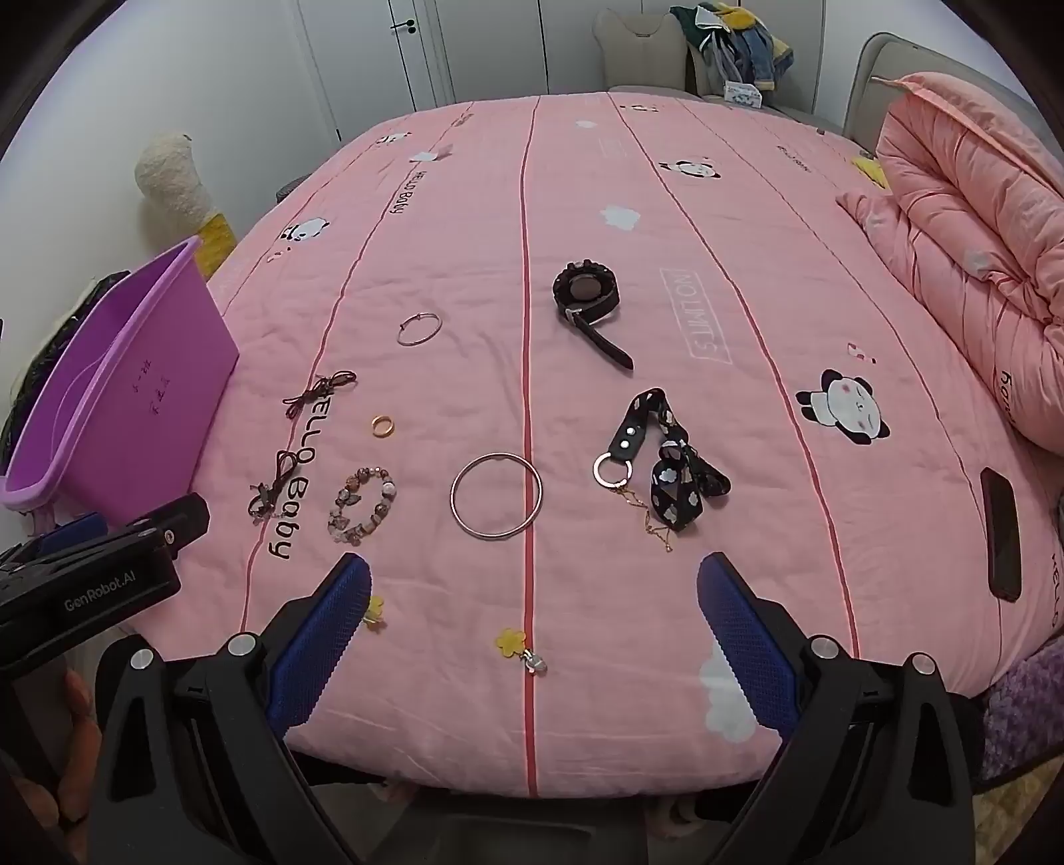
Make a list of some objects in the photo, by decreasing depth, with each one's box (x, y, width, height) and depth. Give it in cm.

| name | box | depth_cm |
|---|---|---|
| dark cord bracelet | [283, 371, 74, 49] | 39.3 |
| dark cord bracelet | [248, 450, 51, 73] | 32.1 |
| beaded bracelet | [328, 467, 69, 79] | 31.0 |
| black patterned keychain strap | [608, 388, 123, 143] | 28.1 |
| yellow flower earring | [362, 596, 24, 36] | 26.9 |
| yellow flower earring | [495, 628, 52, 47] | 25.5 |

